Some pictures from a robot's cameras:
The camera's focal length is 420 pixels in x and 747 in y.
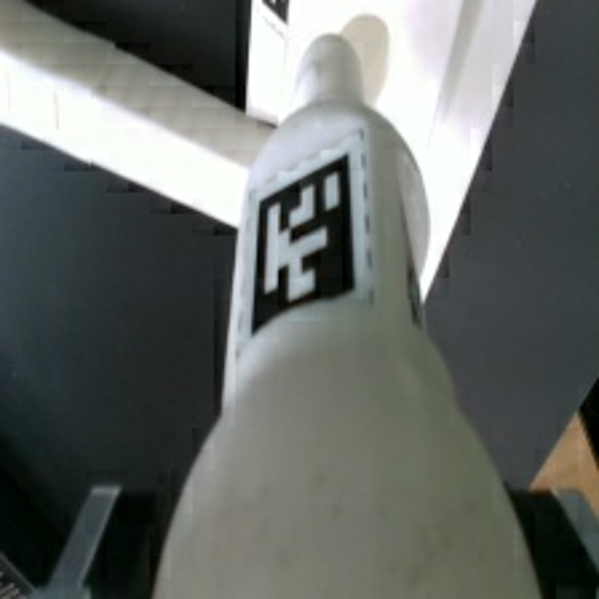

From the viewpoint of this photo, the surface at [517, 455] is 32 cm away.
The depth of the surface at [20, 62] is 18 cm.
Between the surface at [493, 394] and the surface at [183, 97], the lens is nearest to the surface at [183, 97].
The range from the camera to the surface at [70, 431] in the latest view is 31 cm.
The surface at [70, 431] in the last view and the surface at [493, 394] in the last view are 30 cm apart.
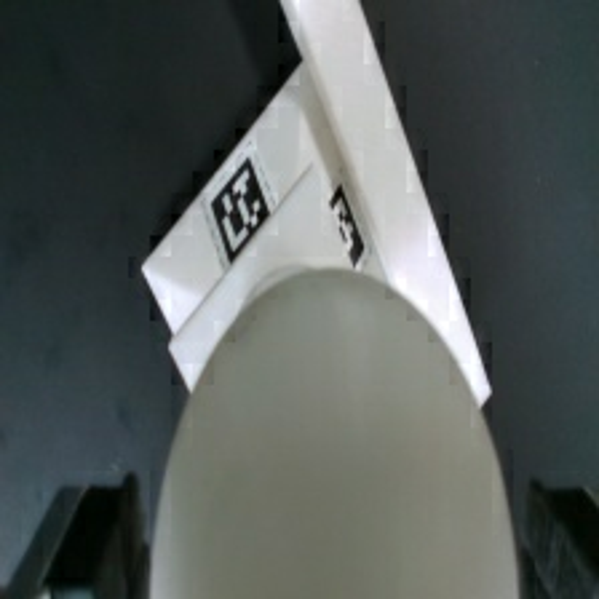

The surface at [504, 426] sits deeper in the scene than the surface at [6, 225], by 4 cm.
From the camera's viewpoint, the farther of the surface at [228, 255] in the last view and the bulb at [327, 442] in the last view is the surface at [228, 255] in the last view.
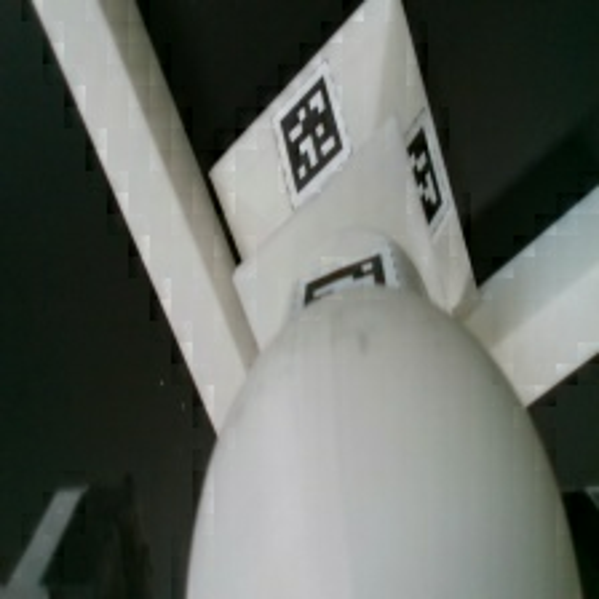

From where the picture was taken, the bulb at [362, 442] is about 6 cm away.
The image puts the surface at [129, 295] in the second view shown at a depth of 19 cm.
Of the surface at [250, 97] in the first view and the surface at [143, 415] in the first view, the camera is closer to the surface at [250, 97] in the first view.
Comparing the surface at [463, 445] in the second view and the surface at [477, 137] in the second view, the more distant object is the surface at [477, 137] in the second view.
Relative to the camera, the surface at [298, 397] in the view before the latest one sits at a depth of 7 cm.
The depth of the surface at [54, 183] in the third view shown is 19 cm.
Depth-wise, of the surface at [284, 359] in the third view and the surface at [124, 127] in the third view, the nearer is the surface at [284, 359] in the third view.
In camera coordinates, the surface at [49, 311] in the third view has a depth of 20 cm.
